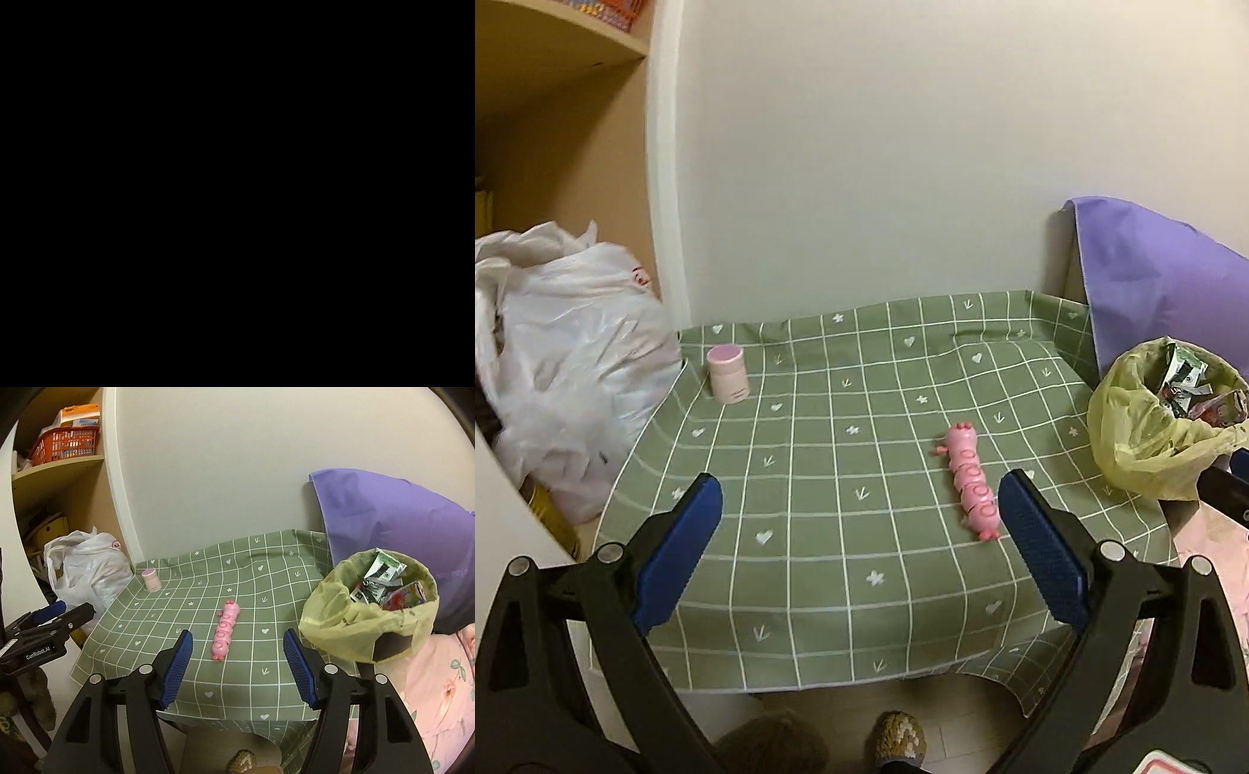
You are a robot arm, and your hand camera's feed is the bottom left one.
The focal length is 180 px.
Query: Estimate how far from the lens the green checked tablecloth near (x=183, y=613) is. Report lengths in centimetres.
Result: 44.2cm.
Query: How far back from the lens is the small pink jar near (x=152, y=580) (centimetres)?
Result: 52.7cm.
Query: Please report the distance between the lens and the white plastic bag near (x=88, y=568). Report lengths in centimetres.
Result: 37.6cm.
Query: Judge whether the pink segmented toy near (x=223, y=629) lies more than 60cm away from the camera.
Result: No.
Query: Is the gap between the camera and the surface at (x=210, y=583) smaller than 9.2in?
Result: No.
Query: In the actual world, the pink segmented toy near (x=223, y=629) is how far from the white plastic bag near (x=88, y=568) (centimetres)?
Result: 39.9cm.
